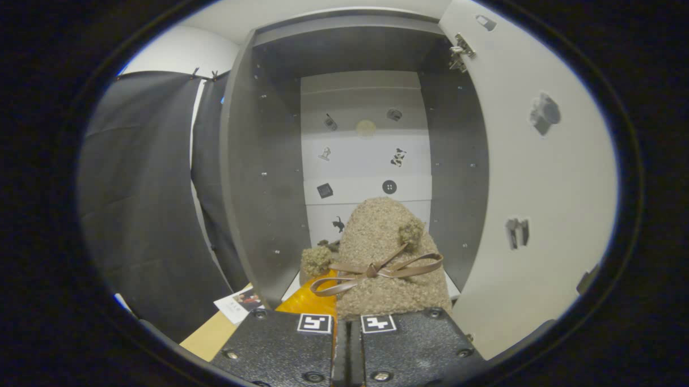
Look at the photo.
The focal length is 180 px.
Operator: Guess how far the shoe cabinet at <260, 173> is from the lens.
Robot: 10.4 inches.
Operator: In this picture, how far from the camera is point <258, 289>?
Robot: 8.5 inches.
Operator: Point <456, 215> is it farther from camera than point <391, 181>?
Robot: Nope.
